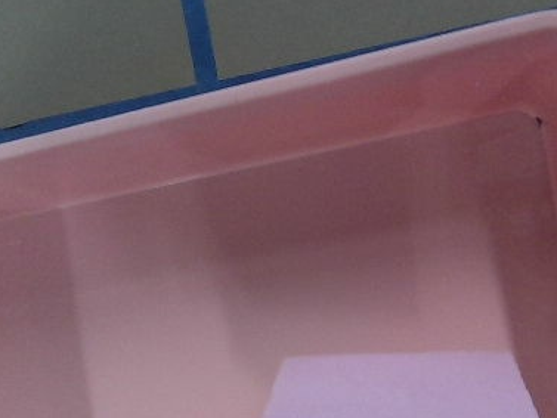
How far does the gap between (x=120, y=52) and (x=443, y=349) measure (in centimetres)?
18.6

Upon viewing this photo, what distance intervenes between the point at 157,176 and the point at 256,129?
7.6 centimetres

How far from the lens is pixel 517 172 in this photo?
0.25 metres

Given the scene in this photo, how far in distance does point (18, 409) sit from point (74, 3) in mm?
184

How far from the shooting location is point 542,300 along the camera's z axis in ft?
0.82

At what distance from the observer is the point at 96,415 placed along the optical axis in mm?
309

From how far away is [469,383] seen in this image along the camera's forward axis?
151 millimetres

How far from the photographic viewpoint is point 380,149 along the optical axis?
0.879 ft

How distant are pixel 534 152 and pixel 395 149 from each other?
53mm

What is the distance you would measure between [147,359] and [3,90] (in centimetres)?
13.8

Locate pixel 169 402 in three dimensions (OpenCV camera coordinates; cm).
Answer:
(-4.7, 8.3, 29.8)

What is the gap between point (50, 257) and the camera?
1.031 feet

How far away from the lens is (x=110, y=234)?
305 millimetres

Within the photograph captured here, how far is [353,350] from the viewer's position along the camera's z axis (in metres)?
0.27

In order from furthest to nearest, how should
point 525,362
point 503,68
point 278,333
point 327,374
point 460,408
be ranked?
point 278,333 → point 525,362 → point 503,68 → point 327,374 → point 460,408

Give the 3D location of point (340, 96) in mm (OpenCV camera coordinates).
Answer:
(17, -31, 190)

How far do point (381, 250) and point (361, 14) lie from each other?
95mm

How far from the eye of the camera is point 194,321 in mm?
293

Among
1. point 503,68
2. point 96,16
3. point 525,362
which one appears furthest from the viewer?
point 96,16

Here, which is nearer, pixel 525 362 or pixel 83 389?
pixel 525 362

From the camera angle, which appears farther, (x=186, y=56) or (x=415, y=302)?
(x=186, y=56)

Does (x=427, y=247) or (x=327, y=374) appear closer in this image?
(x=327, y=374)

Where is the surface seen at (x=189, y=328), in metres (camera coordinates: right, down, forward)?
(-0.037, 0.051, 0.294)
